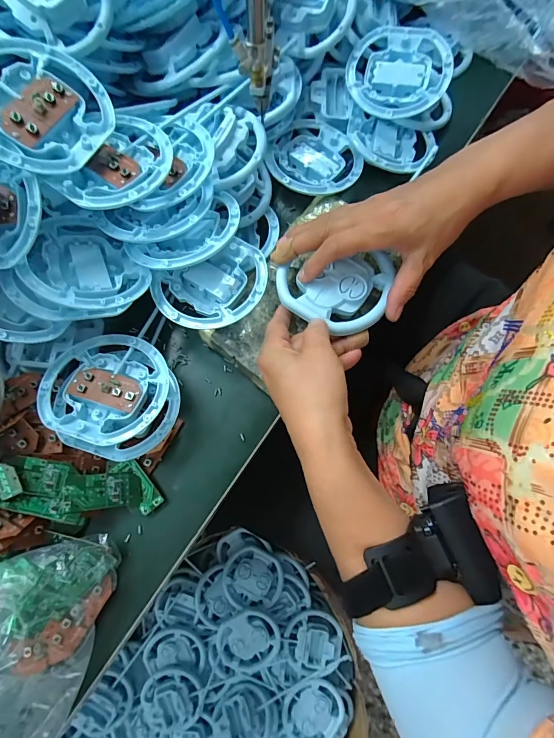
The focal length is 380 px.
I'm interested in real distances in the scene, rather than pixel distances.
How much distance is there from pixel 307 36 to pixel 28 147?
30.9 centimetres

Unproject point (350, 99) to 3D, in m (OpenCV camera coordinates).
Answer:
(0.079, -0.294, 0.419)

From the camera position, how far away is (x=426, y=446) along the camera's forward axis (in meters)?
0.332

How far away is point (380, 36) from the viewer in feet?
1.378

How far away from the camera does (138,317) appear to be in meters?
0.383

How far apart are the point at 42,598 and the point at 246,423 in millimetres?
216

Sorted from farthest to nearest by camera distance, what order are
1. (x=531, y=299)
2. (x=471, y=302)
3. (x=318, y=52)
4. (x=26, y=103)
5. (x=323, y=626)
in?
(x=323, y=626) > (x=471, y=302) > (x=318, y=52) > (x=26, y=103) > (x=531, y=299)

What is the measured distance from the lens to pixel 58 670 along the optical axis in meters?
0.295

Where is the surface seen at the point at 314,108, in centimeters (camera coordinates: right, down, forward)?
(4.1, -29.6, 43.6)

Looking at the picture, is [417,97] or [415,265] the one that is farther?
[417,97]

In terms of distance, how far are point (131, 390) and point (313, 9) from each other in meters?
0.420

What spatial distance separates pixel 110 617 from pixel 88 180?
36.1 centimetres

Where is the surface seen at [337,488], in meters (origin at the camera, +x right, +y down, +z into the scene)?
(0.038, 0.077, 0.242)

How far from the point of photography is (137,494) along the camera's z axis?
32.8cm

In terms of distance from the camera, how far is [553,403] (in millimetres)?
178

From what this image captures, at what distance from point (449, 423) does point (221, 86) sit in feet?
1.203

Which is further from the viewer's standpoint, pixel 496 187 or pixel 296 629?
pixel 296 629

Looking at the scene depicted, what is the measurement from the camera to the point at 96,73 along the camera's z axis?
1.089 ft

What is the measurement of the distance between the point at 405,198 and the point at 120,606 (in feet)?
1.336

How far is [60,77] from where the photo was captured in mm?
294

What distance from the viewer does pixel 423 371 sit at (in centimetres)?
42.1

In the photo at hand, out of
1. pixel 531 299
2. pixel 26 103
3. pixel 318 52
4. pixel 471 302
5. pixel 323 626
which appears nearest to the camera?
pixel 531 299

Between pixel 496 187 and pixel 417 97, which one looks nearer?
pixel 496 187
